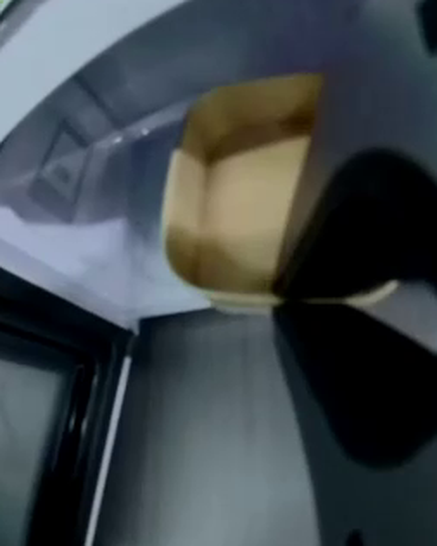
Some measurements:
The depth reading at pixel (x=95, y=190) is 10.9 inches.
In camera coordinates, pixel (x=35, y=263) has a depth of 6.1 inches.
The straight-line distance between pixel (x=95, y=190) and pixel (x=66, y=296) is 5.8 inches.
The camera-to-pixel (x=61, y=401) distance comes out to 7.1 inches.
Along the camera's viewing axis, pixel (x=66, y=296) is 7.4 inches out.
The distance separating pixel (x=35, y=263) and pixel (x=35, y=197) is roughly 3.2 inches.
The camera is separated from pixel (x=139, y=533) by 6.6 inches.
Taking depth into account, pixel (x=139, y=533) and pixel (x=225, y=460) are 4.6 inches apart.
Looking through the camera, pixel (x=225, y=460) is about 7.3 inches away.
